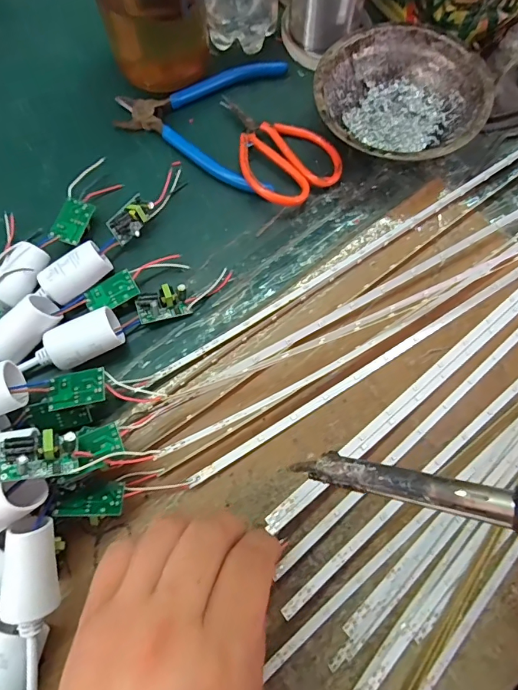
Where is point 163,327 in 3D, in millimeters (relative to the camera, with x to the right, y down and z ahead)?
(-67, -12, 311)

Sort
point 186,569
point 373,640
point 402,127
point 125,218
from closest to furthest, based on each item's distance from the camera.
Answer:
point 186,569
point 373,640
point 125,218
point 402,127

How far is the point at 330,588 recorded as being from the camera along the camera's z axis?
0.843ft

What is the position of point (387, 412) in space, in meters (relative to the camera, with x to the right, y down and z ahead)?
(0.082, 0.043, 0.282)

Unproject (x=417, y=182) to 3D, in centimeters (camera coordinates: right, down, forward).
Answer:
(12.5, -12.7, 34.8)

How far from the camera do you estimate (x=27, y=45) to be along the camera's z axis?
0.40m

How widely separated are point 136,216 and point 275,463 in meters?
0.20

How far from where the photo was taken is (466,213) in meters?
0.34

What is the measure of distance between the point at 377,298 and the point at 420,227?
71 mm

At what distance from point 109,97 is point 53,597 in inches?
14.39

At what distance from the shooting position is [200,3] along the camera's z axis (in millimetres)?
347

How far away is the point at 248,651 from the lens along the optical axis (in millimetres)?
168

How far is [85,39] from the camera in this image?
0.40 m

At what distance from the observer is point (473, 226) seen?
0.33 m

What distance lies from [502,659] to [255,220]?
31.7 centimetres

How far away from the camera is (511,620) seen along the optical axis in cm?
25.4

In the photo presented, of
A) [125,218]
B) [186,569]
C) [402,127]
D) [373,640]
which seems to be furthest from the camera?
[402,127]

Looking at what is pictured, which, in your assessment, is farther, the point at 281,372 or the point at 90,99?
the point at 90,99

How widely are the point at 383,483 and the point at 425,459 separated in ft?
0.31

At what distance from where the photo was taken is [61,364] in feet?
0.92

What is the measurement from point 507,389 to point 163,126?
32.3 centimetres
